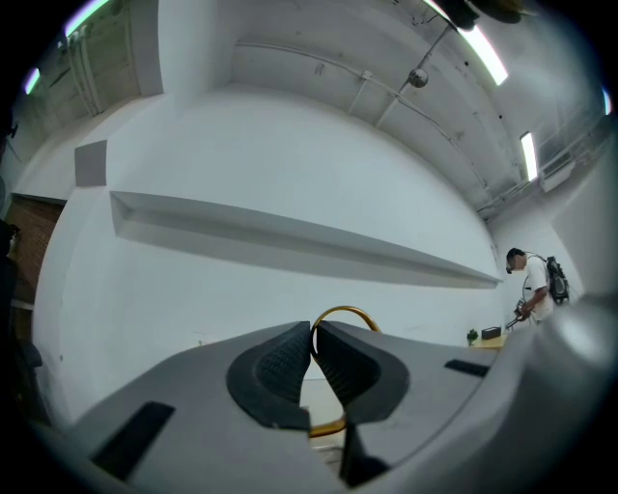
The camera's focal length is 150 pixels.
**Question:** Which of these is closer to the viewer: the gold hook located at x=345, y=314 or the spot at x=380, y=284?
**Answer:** the gold hook located at x=345, y=314

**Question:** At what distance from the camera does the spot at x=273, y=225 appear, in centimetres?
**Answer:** 55.8 centimetres

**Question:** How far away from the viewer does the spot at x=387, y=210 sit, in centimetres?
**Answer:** 71.6 centimetres

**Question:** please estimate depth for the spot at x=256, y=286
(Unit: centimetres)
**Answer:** 53.3 centimetres

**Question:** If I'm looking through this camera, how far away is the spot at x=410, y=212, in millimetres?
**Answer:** 802 millimetres

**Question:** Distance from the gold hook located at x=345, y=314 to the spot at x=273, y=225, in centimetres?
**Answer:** 48.5 centimetres

